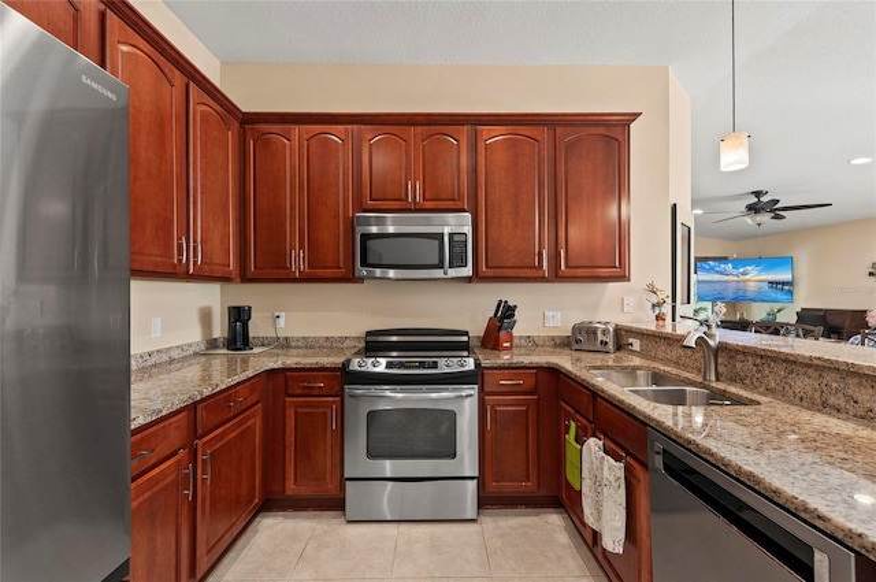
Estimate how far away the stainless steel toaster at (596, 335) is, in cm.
278.5
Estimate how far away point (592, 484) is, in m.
1.829
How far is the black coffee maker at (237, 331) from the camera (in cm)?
275.9
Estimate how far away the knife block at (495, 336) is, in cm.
282.0
